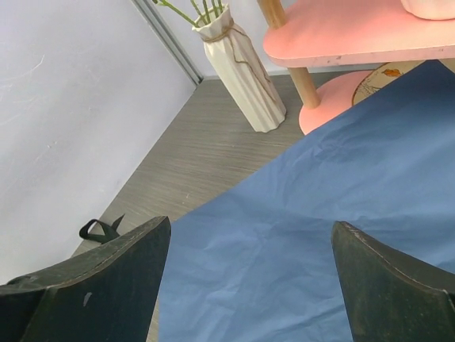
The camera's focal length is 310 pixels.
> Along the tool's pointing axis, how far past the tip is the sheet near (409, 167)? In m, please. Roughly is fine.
0.21
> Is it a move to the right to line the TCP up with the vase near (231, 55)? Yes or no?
no
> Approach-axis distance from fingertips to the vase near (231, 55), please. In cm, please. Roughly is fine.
42
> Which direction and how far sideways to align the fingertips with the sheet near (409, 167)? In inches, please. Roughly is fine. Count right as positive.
+8
